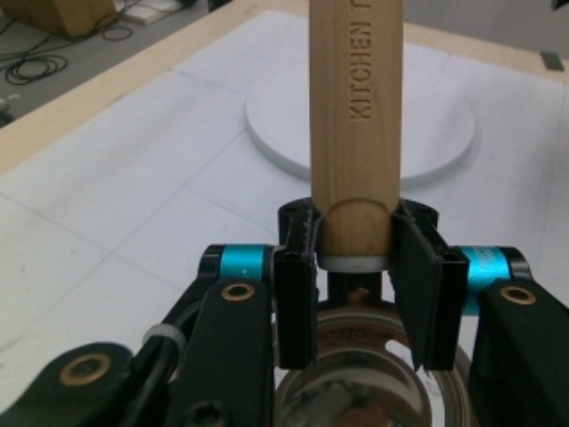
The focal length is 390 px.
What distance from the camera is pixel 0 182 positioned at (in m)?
0.311

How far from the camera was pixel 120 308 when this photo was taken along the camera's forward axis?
0.771ft

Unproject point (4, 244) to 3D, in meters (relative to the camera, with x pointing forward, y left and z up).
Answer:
(0.270, 0.184, -0.021)

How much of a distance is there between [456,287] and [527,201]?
0.266 m

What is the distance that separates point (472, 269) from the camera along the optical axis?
0.070 metres

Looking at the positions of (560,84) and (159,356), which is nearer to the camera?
(159,356)

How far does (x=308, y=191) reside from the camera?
0.970 feet

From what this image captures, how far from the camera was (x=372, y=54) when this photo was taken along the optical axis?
83 millimetres

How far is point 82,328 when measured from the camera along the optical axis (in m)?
0.228

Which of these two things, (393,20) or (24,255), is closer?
(393,20)

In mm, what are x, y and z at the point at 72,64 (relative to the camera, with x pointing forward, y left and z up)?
(1709, 895, 631)

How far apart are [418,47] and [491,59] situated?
0.304 ft

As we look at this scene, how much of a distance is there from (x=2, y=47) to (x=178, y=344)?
2.278m

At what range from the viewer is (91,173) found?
1.031ft

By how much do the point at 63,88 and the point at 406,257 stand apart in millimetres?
1820

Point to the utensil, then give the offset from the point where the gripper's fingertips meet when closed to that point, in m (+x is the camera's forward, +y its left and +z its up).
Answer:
[358,125], offset (-0.028, 0.003, 0.027)

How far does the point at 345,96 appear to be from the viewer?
85 mm

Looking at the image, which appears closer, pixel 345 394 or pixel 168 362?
pixel 168 362
